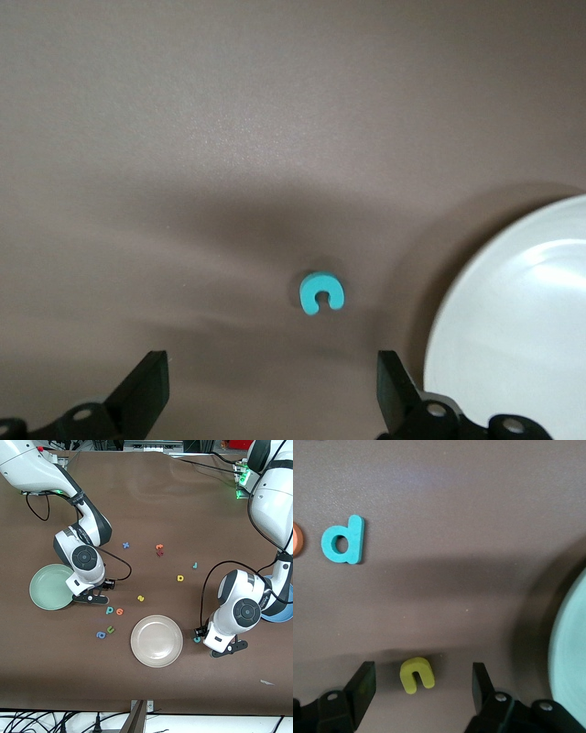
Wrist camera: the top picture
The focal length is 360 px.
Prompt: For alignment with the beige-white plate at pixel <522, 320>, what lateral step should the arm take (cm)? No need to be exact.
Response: right 15 centimetres

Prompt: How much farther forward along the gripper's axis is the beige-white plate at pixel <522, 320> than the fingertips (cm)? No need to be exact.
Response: ~5 centimetres

